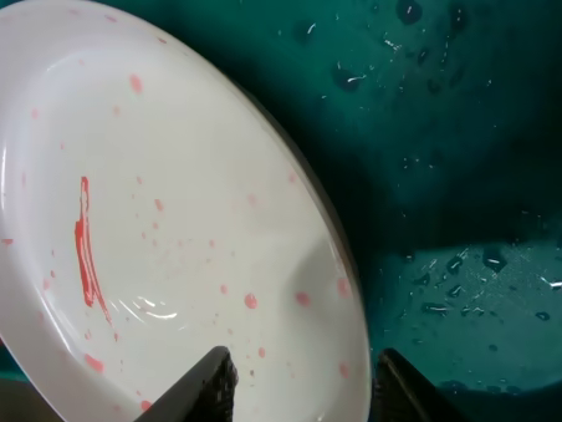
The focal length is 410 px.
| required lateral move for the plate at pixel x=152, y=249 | left |
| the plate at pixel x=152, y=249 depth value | 13.9 centimetres |
